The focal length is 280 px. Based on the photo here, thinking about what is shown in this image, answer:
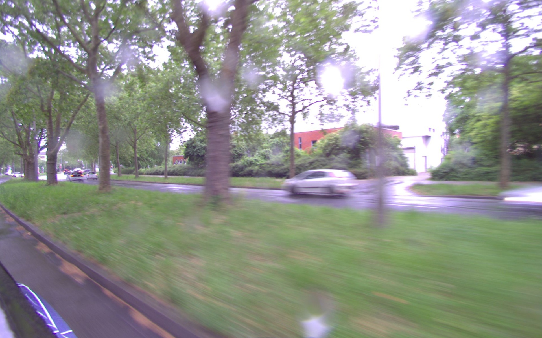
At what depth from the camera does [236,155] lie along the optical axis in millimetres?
41896

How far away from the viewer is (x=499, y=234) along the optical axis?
199 inches

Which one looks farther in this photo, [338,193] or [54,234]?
[338,193]

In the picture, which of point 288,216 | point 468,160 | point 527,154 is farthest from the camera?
point 527,154

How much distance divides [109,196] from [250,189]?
29.5 ft

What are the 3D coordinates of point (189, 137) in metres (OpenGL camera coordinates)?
(-9.68, 3.78, -35.26)

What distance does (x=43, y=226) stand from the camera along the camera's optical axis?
7.27 meters

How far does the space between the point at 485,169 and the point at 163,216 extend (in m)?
22.3

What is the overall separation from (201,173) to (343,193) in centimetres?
3351

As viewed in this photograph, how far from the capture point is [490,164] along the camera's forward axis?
19857 mm

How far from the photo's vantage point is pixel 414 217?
10.00 meters

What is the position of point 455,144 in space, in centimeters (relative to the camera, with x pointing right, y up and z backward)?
(3622, 433, -5411)

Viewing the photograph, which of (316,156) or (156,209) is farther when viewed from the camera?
(316,156)

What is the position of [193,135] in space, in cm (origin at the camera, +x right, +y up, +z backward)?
(-998, 433, -3836)

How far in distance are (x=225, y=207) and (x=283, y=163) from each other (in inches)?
1052

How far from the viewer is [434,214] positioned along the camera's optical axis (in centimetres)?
673

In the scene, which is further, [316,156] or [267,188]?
[316,156]

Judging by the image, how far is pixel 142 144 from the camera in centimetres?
4681

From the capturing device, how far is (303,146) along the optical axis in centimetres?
4248

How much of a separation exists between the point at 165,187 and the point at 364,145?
22.5m

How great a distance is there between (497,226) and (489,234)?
130 cm

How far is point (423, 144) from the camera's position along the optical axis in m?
47.2

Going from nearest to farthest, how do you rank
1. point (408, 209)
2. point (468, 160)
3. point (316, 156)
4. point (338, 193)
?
1. point (408, 209)
2. point (338, 193)
3. point (468, 160)
4. point (316, 156)
